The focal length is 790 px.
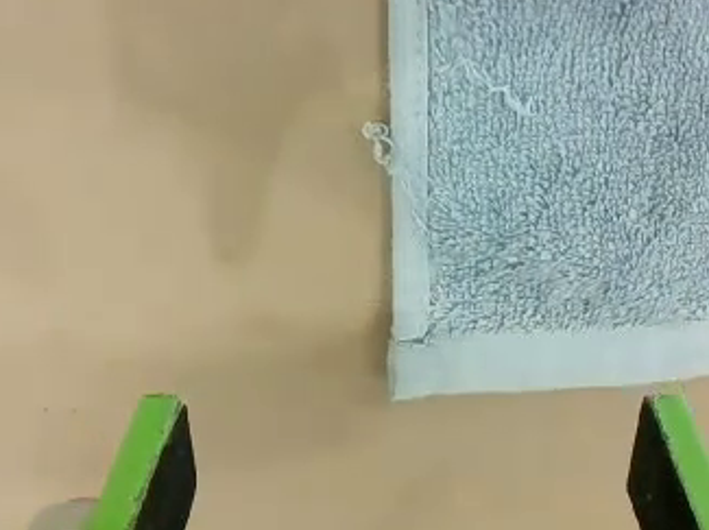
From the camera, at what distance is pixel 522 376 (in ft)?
0.628

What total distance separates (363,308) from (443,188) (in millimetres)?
34

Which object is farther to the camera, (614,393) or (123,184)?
(614,393)

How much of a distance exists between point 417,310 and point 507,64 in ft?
0.195

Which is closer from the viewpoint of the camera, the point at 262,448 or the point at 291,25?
the point at 291,25

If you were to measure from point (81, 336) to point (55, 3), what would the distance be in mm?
77

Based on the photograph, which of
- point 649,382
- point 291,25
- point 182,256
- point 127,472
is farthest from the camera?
point 649,382

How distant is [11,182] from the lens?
158 millimetres

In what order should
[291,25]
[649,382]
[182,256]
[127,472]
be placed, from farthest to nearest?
1. [649,382]
2. [182,256]
3. [291,25]
4. [127,472]

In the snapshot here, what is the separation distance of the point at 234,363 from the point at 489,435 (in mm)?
68

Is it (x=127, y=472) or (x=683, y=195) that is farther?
(x=683, y=195)

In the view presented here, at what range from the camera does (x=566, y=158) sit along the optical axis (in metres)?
0.164

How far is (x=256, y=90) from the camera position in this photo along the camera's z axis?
6.00 inches

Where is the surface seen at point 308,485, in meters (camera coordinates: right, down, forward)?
(-0.012, 0.058, 0.204)

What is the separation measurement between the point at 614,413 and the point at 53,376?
0.470 feet

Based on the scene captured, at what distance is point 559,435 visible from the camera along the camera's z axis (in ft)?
0.664

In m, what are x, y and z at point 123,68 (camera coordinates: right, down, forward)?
(-0.046, -0.038, 0.148)

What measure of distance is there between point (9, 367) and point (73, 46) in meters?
0.082

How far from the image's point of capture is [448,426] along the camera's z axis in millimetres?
198

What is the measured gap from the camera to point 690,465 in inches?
4.33

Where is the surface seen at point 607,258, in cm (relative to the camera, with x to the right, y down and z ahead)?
(5.8, -0.1, 17.6)

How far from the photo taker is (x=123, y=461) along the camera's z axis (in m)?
0.115

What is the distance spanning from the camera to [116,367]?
182 millimetres
